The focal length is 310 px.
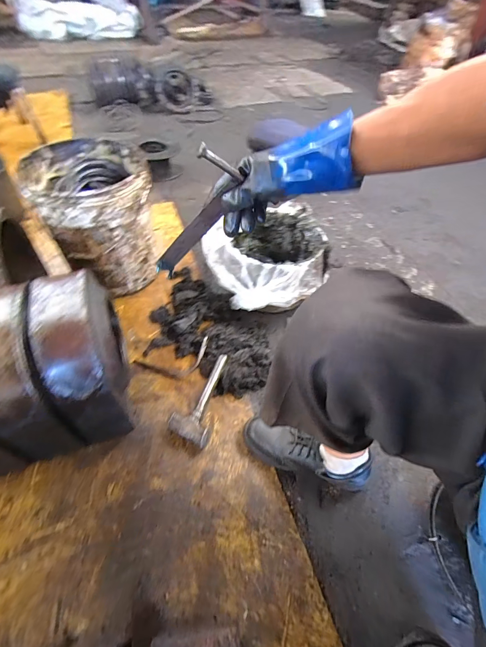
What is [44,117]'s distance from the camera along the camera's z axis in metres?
1.896

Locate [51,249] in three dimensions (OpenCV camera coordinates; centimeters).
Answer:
(-64.7, -24.9, 104.5)

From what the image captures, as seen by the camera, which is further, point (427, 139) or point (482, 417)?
point (427, 139)

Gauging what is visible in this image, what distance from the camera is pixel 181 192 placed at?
4.593ft

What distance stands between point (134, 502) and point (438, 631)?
0.584 metres

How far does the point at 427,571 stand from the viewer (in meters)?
0.574

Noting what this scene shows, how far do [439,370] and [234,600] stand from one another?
54.9 centimetres

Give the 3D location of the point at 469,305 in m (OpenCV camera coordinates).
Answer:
(0.752, -0.061, 1.027)

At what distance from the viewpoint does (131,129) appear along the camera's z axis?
1.762 metres

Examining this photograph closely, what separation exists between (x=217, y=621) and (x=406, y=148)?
0.756m

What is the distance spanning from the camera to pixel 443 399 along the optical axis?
0.290 metres

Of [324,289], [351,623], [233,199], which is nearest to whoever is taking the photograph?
[324,289]

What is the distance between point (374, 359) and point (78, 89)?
2.694 metres

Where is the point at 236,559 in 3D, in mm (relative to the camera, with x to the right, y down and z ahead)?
(-12, 435, 571)

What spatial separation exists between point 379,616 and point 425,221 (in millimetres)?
1356

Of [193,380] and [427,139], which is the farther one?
[193,380]

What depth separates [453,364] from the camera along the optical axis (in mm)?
282

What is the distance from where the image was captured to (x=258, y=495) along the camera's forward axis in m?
0.642

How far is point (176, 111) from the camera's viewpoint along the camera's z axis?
203.6 centimetres

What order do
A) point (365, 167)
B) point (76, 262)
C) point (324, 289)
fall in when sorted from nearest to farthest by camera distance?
1. point (324, 289)
2. point (365, 167)
3. point (76, 262)

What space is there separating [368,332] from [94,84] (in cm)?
239.0

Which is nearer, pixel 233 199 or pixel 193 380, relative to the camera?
pixel 233 199

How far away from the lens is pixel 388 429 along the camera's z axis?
31.1 cm
